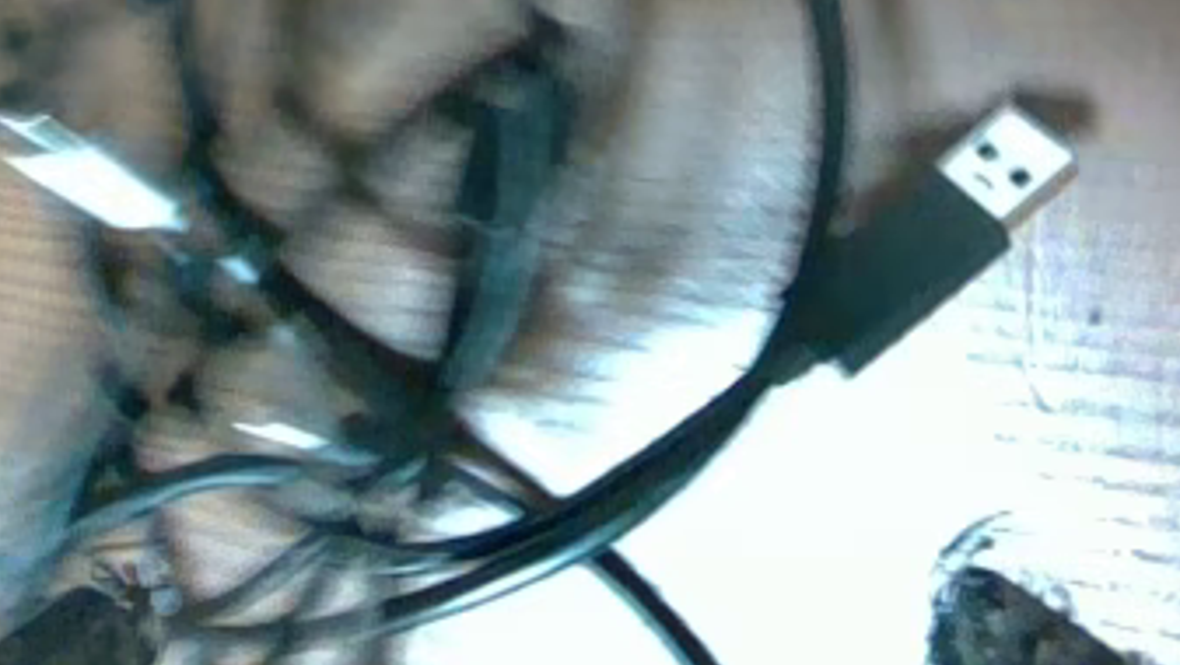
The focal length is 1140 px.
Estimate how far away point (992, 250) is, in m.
0.15
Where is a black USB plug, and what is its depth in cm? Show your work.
Location: (926, 239)
Edge pixels: (807, 340), (1053, 137)
Span in the image = √((1053 - 807)² + (340 - 137)²) = 319 px
Physical span ≈ 4.3 cm
Distance = focal length · physical span / span in the image = 1140 · 4.3 / 319 = 15.4 cm
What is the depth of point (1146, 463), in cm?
15.3
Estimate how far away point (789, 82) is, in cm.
15.8
